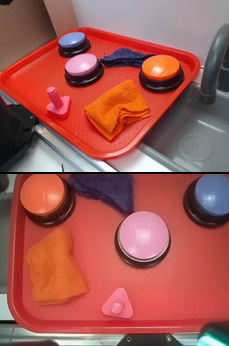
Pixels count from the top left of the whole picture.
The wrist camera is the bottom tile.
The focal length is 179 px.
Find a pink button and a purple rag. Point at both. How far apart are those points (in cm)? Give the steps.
Pink button: at (143, 236), depth ≈ 25.4 cm
Purple rag: at (107, 187), depth ≈ 27.5 cm
Offset in the image plane ≈ 10.1 cm
Depth offset = 27.5 - 25.4 = 2.1 cm
Straight-line distance = √(offset in the image plane² + depth offset²) = √(10.1² + 2.1²) = 10.3 cm
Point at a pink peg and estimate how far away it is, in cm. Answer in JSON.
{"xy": [117, 304], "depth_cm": 26.8}
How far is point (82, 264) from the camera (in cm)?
28.4
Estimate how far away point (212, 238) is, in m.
0.289
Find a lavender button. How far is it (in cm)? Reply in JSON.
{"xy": [215, 194], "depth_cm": 26.0}
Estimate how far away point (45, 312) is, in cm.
27.6
